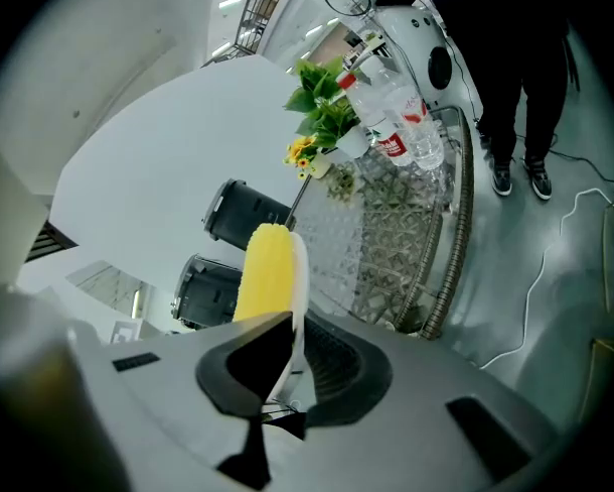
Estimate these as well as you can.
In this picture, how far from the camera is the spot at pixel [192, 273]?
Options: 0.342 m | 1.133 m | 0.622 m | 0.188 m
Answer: 1.133 m
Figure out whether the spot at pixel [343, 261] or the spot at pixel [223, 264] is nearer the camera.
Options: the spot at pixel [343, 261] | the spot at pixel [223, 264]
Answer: the spot at pixel [343, 261]
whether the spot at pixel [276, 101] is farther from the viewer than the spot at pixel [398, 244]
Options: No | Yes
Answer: Yes
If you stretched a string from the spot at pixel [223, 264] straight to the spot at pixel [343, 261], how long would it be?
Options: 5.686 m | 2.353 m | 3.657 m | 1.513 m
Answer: 1.513 m
